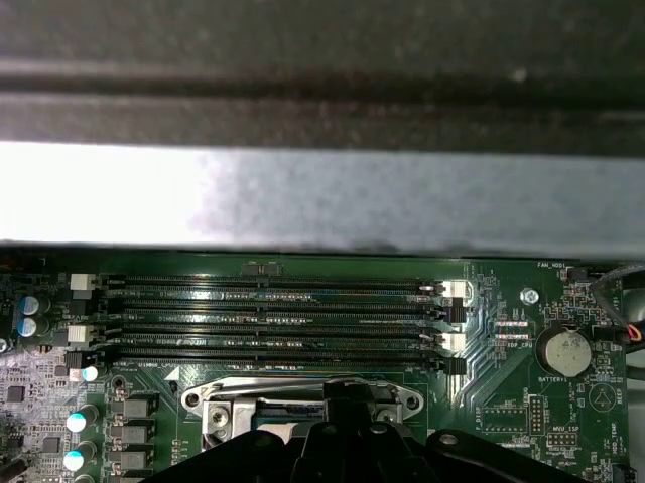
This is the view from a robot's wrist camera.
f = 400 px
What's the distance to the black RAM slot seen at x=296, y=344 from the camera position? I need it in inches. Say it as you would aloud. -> seven inches
